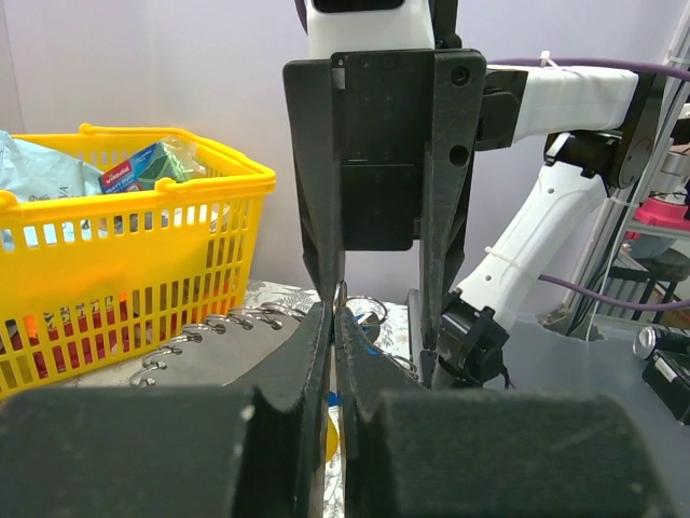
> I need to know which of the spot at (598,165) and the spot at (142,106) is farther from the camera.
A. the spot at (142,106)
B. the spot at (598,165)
A. the spot at (142,106)
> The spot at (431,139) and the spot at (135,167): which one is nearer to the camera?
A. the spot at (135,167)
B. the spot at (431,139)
B. the spot at (431,139)
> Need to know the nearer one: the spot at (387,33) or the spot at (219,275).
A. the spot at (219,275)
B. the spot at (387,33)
B. the spot at (387,33)
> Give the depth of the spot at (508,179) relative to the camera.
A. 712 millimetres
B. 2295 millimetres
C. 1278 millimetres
A. 712 millimetres
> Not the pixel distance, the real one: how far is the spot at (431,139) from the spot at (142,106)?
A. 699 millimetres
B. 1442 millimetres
A. 699 millimetres
